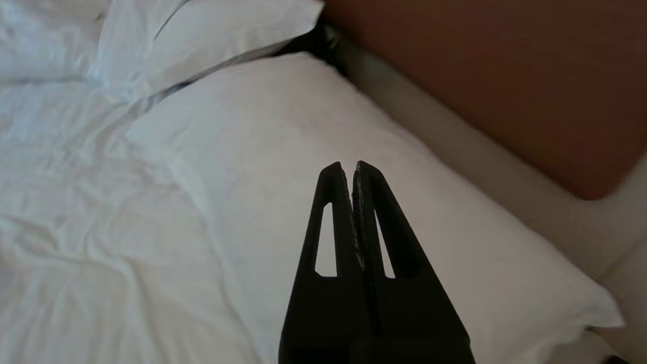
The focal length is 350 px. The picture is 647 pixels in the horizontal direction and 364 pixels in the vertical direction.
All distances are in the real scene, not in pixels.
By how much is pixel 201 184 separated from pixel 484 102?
50.2 centimetres

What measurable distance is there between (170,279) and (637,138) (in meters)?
0.651

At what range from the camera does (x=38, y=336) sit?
17.35 inches

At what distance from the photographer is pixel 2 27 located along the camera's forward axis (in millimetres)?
916

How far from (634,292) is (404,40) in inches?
23.21

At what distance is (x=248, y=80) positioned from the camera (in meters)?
0.587

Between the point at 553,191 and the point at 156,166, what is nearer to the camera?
the point at 553,191

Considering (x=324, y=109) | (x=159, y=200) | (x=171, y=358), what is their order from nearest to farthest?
1. (x=171, y=358)
2. (x=324, y=109)
3. (x=159, y=200)

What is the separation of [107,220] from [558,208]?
0.754 meters

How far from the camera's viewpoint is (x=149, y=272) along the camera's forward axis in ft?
1.712

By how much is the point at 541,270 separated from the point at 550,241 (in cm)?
24.8

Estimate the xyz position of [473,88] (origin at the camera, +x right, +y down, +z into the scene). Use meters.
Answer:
(0.264, -0.164, 0.611)

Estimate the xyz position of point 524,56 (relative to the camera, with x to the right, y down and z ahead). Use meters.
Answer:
(0.288, -0.179, 0.493)

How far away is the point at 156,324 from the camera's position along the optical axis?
459 millimetres

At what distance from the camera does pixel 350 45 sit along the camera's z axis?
3.252ft

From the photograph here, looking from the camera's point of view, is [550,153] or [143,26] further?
[143,26]

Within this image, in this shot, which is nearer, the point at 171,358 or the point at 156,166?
the point at 171,358

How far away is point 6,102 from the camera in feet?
2.880

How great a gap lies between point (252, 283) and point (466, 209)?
26.3 cm

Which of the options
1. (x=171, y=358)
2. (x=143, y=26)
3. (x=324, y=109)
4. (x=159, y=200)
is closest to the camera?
(x=171, y=358)

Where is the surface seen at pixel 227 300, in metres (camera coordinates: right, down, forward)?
(-0.136, 0.168, 0.489)

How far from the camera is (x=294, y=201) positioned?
16.06 inches

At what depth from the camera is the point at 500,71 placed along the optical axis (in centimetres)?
54.1
